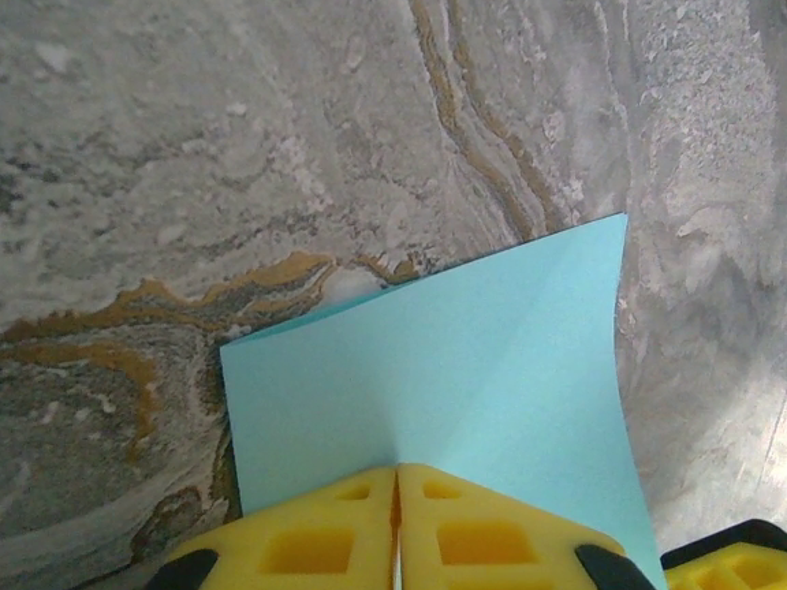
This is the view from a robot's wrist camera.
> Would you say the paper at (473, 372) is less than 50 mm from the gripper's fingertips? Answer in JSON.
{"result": true}
